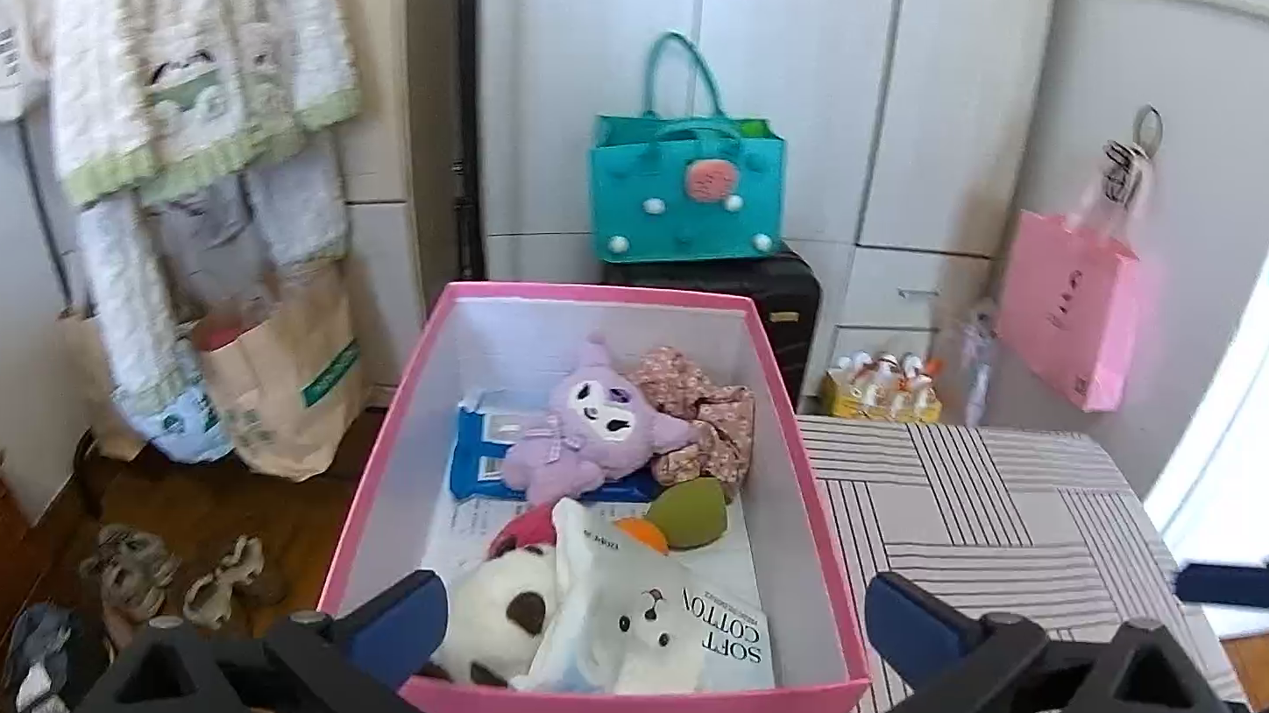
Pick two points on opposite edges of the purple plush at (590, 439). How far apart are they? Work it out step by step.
Actual span ≈ 9.7 cm
Edge pixels: (530, 502), (638, 390)
Apparent span = sqrt((638 - 530)^2 + (502 - 390)^2) = 156 px
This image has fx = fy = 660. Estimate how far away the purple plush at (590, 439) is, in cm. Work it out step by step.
Depth = focal length * actual span / apparent span = 660 * 9.7 / 156 = 41.0 cm
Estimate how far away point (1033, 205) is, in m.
1.102
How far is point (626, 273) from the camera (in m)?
0.998
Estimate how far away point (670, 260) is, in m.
1.004
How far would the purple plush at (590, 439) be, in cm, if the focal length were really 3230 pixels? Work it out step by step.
Depth = focal length * actual span / apparent span = 3230 * 9.7 / 156 = 200.8 cm
